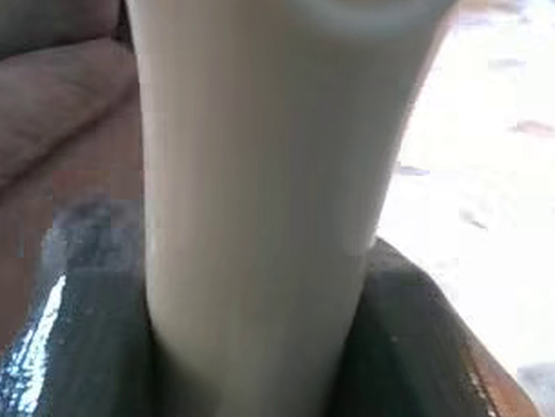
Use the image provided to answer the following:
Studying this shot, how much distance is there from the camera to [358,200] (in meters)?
0.063

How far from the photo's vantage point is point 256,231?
0.061 meters

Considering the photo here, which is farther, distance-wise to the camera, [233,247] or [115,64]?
[115,64]

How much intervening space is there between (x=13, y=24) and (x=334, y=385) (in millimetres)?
910

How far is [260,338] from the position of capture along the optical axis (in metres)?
0.068

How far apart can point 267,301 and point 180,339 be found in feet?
0.034

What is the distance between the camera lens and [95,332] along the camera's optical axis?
62 mm

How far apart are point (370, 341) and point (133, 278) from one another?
0.076 feet

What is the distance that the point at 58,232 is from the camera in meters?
0.093

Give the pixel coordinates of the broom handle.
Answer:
[260,220]

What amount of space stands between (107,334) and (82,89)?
2.772ft

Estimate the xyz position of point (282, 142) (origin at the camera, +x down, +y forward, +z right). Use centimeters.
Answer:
(-0.5, 5.7, 0.0)

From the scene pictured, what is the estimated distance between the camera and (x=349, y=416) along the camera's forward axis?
0.238ft

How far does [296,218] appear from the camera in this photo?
61mm

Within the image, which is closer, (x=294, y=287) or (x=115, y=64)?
(x=294, y=287)

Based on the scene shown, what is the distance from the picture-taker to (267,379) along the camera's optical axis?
72 millimetres

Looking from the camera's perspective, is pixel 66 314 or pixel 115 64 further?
pixel 115 64

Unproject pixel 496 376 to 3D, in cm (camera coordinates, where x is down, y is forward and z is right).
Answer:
(1.5, 6.9, 1.9)
